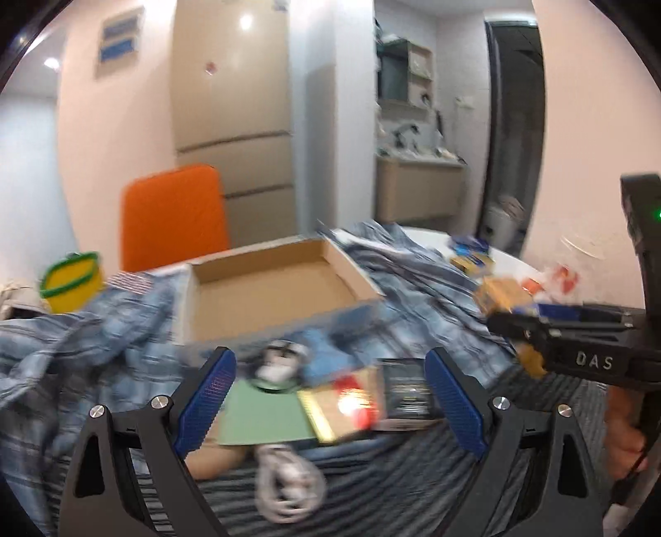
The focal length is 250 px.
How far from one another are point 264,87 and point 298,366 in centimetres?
109.5

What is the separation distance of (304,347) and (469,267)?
0.32m

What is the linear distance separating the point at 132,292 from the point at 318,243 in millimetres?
341

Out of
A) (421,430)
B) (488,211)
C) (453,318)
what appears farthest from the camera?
(488,211)

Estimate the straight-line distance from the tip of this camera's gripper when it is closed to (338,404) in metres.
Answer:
0.10

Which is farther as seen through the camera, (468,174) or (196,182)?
(468,174)

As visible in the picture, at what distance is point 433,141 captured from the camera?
187.6 centimetres

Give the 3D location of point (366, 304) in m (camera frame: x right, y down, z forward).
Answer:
(0.042, 0.030, 0.294)

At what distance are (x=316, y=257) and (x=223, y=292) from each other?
17.1 cm

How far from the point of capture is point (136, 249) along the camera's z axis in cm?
58.2

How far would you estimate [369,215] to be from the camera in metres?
1.48

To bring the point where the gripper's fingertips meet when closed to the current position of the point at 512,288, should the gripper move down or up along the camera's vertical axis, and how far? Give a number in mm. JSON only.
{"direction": "up", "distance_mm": 27}

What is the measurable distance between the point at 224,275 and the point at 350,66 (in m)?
1.26

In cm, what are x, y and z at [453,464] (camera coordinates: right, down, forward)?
(8.5, 12.8, 12.5)

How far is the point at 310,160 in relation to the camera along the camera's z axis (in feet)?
4.96

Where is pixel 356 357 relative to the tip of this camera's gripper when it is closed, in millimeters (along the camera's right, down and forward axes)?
(29, 52, 140)

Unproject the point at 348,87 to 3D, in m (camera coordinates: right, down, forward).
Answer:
(0.092, -0.980, 1.028)

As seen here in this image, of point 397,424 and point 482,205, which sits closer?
point 397,424

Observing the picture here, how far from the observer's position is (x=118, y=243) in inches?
48.73

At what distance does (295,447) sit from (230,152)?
1073 mm

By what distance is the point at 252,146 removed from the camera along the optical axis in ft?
3.08

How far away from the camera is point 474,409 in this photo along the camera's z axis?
0.212ft

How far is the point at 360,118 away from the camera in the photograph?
3.742 feet

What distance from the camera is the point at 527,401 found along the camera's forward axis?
0.15 meters

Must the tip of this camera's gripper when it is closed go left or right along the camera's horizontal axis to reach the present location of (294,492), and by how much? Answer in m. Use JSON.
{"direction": "left", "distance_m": 0.022}

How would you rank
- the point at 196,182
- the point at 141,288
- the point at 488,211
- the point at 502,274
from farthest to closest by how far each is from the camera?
the point at 488,211
the point at 196,182
the point at 502,274
the point at 141,288

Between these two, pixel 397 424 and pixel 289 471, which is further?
pixel 397 424
